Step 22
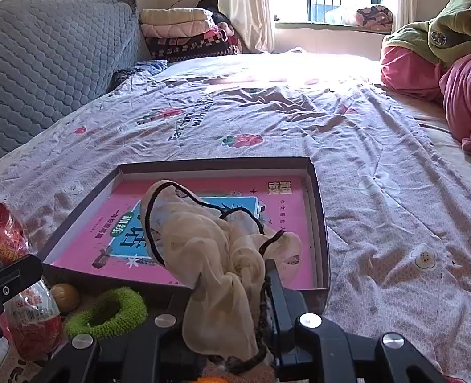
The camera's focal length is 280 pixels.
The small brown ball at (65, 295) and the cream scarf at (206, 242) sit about 209 mm from each other.
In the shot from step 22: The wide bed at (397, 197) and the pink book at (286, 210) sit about 161 mm from each other.
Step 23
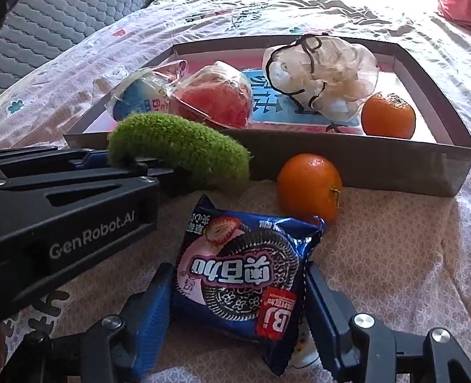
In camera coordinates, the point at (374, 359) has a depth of 55 mm.
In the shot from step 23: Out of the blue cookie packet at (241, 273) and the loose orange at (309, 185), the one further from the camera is the loose orange.
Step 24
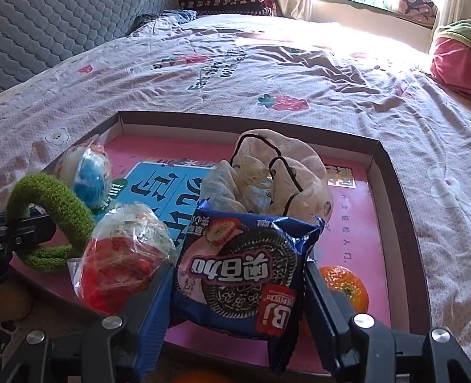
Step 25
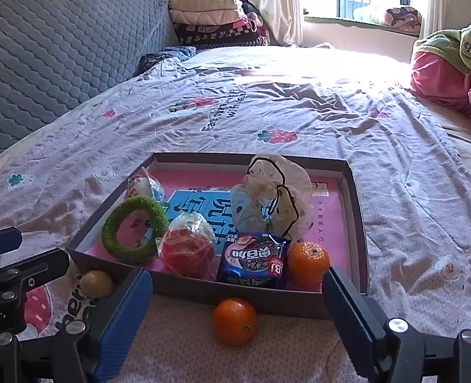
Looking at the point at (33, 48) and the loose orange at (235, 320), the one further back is the point at (33, 48).
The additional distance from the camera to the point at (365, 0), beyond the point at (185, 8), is 934 mm.
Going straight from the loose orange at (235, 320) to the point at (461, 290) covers 242 mm.
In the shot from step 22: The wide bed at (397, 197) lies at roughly 326 mm from the camera.
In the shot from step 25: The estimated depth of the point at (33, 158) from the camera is 505 mm.
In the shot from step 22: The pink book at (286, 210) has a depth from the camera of 318 mm.
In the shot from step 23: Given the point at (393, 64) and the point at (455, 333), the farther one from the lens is the point at (393, 64).
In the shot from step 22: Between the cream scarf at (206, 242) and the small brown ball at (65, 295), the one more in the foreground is the cream scarf.
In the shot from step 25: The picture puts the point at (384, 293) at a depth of 219 mm.
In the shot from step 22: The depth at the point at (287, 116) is 598 mm.
